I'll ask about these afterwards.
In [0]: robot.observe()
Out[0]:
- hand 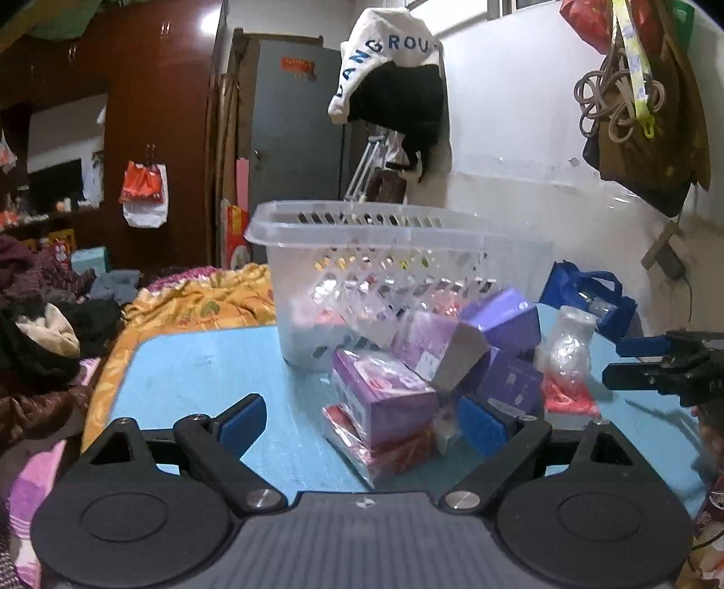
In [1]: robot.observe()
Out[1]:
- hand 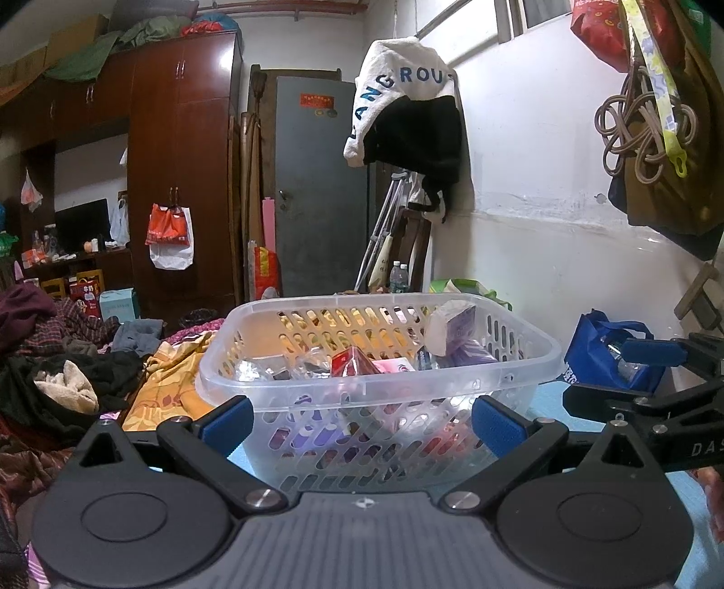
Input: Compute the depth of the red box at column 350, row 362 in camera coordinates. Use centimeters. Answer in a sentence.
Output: Along the camera's viewing axis, the red box at column 350, row 362 is 24.3 centimetres out.
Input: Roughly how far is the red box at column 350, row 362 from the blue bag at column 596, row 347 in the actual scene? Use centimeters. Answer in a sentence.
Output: The direct distance between the red box at column 350, row 362 and the blue bag at column 596, row 347 works out to 63.2 centimetres.
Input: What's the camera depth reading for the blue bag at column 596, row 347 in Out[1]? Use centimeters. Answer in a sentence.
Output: Measured from the camera, the blue bag at column 596, row 347 in Out[1] is 60.3 centimetres away.
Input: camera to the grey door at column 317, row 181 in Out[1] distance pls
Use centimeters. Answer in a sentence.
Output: In camera coordinates, the grey door at column 317, row 181 in Out[1] has a depth of 245.6 centimetres.
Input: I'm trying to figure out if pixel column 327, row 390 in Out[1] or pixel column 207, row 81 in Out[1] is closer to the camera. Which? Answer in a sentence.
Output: Of pixel column 327, row 390 in Out[1] and pixel column 207, row 81 in Out[1], nearest the camera position is pixel column 327, row 390 in Out[1].
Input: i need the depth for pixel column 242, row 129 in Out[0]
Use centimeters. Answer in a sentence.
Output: Judging by eye, pixel column 242, row 129 in Out[0] is 220.5 centimetres from the camera.
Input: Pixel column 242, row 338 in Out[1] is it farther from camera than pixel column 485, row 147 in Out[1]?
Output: no
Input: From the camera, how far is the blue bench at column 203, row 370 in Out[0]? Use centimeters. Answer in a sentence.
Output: The camera is separated from the blue bench at column 203, row 370 in Out[0] by 27.6 centimetres.
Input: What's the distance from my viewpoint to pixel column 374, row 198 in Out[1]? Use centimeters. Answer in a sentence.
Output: The camera sees pixel column 374, row 198 in Out[1] at a depth of 262.1 centimetres.
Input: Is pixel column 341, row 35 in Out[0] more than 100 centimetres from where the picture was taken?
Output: yes
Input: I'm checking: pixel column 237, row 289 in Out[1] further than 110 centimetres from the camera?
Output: yes
